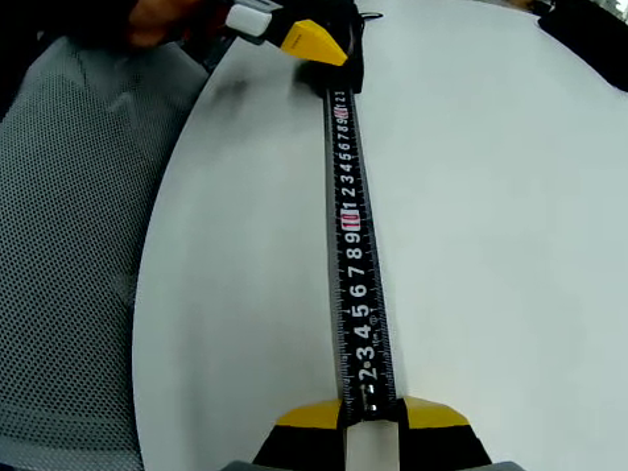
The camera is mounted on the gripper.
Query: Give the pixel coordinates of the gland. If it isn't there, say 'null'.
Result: null
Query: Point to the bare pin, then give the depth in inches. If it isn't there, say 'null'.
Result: null
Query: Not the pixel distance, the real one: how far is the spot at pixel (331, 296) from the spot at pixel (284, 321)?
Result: around 1.2 inches
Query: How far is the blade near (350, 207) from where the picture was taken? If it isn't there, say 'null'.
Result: around 6.0 inches
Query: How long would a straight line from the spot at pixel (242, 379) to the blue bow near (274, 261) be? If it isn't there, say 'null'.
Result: null
